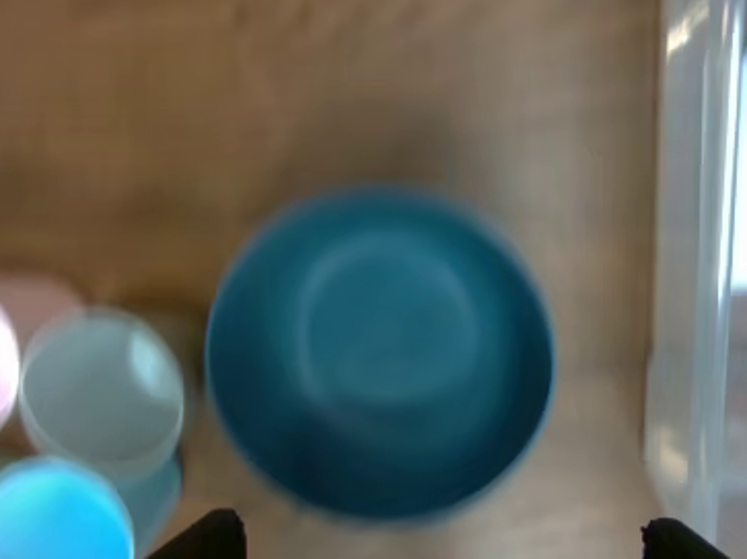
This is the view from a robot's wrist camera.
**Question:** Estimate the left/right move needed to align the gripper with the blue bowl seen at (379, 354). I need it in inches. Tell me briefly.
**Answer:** Looks like 1.6 inches left.

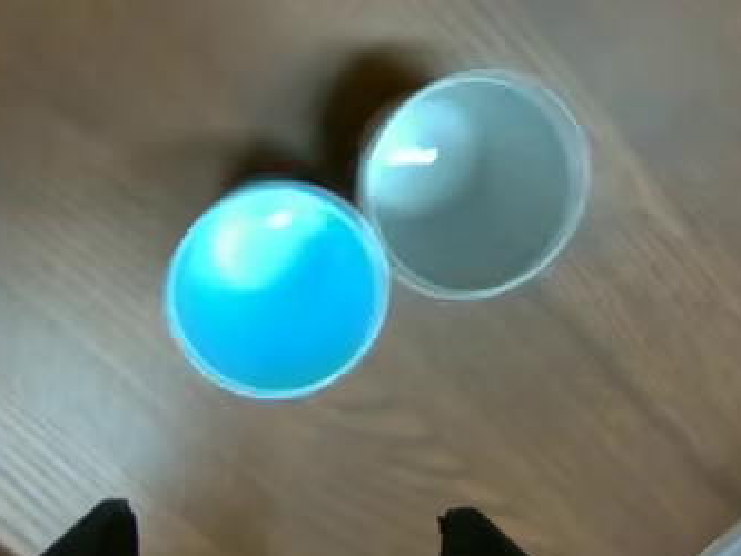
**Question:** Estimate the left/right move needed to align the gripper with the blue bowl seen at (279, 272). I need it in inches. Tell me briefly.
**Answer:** Looks like 0.2 inches left.

